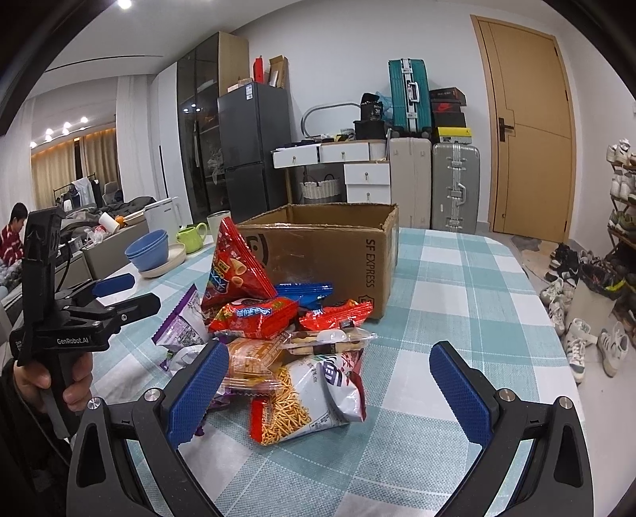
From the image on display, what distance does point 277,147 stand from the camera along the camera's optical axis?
2620mm

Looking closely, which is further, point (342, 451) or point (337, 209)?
point (337, 209)

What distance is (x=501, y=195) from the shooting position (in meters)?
2.339

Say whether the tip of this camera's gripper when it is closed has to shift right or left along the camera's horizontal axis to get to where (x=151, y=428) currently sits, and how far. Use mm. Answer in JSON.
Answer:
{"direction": "left", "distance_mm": 52}

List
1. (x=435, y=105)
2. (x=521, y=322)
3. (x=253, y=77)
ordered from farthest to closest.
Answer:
(x=253, y=77)
(x=435, y=105)
(x=521, y=322)

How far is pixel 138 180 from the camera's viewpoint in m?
2.818

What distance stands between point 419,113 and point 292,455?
233.0 centimetres

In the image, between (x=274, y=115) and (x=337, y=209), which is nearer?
(x=337, y=209)

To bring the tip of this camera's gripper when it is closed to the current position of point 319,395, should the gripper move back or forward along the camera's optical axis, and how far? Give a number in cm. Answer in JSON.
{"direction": "forward", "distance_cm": 3.8}

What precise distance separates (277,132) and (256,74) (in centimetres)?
97.1

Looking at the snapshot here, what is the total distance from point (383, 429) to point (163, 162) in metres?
4.333

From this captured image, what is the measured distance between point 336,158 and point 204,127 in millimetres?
2220

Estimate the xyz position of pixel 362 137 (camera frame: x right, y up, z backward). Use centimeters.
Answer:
(30.1, 130.5, -203.1)

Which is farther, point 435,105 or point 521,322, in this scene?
point 435,105

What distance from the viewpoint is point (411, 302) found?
345 millimetres

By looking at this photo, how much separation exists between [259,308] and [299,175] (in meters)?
2.829

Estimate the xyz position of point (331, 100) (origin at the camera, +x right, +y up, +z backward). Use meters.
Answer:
(0.011, 2.119, -2.403)

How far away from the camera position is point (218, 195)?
10.056 ft

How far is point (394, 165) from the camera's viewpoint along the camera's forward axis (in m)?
1.928

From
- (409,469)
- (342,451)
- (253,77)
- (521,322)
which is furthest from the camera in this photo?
(253,77)

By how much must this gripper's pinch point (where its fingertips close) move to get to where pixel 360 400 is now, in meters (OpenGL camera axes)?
(0.021, -0.055, -0.033)

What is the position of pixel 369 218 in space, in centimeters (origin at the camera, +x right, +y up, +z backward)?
(7.1, 10.2, -42.9)

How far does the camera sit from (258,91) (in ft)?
7.051

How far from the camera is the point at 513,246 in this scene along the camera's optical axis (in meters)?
2.025

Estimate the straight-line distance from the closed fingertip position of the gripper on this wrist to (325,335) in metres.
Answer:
0.072

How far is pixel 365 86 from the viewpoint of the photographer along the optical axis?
218.0 centimetres

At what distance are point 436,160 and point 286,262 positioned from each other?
6.477 feet
